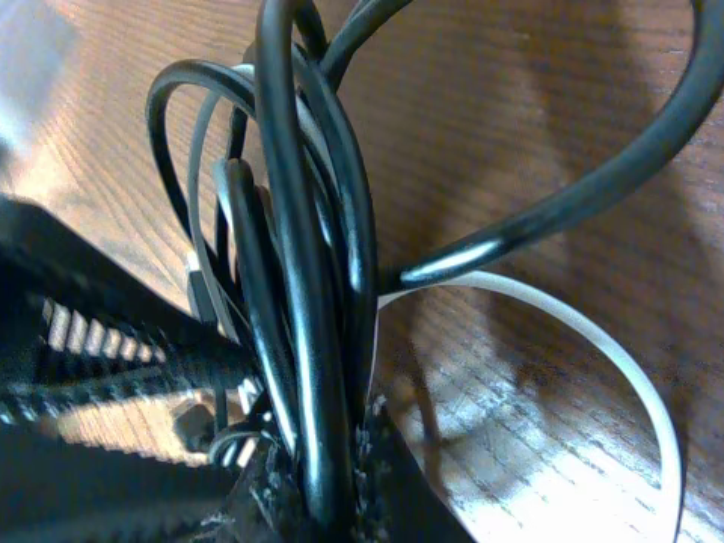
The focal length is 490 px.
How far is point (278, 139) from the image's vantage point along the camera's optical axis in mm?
69

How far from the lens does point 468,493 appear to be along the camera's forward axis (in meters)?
0.124

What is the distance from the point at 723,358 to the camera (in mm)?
94

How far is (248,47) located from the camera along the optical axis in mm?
188

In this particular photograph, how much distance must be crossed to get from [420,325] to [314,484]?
0.075 metres

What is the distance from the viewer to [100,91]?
0.932 feet

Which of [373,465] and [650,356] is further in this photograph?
[650,356]

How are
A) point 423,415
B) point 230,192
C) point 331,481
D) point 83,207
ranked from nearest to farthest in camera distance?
point 331,481 < point 230,192 < point 423,415 < point 83,207

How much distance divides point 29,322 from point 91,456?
0.131 feet

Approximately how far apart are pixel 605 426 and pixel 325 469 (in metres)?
0.069

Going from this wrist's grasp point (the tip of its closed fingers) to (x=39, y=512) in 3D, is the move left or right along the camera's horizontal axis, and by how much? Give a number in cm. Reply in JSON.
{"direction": "left", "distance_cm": 4.7}

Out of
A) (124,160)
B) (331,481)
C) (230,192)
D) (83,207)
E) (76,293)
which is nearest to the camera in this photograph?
(331,481)

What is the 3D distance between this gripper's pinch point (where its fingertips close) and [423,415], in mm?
46

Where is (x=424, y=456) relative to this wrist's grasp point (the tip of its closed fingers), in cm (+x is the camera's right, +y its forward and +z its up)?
(2.6, 3.8, -1.5)

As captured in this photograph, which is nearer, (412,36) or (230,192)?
(230,192)

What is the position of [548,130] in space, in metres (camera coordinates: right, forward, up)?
(0.042, 0.114, 0.032)

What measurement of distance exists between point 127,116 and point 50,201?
0.439ft

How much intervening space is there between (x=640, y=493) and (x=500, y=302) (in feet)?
0.153

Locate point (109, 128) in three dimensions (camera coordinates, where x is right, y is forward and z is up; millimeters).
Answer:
(-148, 272, 84)

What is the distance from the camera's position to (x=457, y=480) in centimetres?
12.6

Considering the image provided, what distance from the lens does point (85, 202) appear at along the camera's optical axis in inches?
11.60

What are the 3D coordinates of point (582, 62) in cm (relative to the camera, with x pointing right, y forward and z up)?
(4.7, 10.9, 4.5)

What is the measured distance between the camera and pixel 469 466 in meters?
0.124

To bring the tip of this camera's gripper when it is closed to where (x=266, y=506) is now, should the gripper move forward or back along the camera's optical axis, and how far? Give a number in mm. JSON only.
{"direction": "back", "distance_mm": 36}

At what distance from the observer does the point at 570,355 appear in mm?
110

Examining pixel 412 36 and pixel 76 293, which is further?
pixel 412 36
